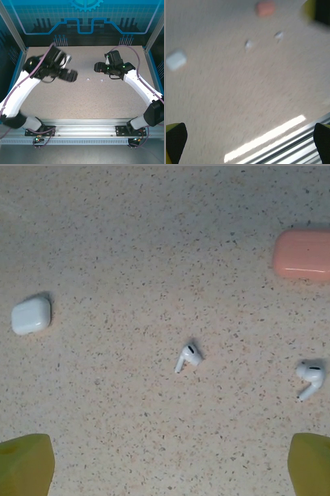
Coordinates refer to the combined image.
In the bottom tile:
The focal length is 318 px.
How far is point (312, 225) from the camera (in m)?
0.292
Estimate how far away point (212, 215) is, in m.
0.338
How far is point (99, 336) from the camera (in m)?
0.375
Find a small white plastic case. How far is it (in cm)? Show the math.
Location: (31, 315)
Opposite edges: (27, 297), (36, 331)
Span in the image = √((36 − 27)² + (331 − 297)²) = 35 px
True span ≈ 4.7 cm
Distance from the camera = focal length × true span / span in the image = 318 × 4.7 / 35 = 42.7 cm
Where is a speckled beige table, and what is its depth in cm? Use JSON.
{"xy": [148, 215], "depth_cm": 37.4}
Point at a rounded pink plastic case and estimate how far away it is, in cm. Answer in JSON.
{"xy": [311, 255], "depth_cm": 26.8}
